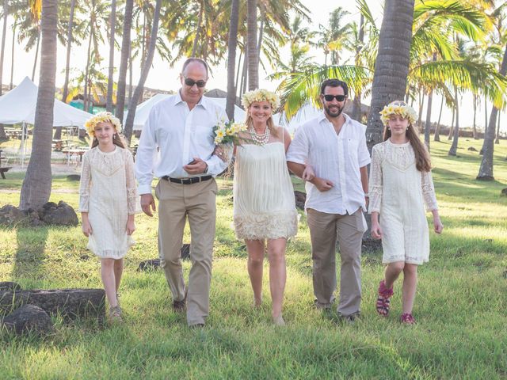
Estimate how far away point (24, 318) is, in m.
4.535
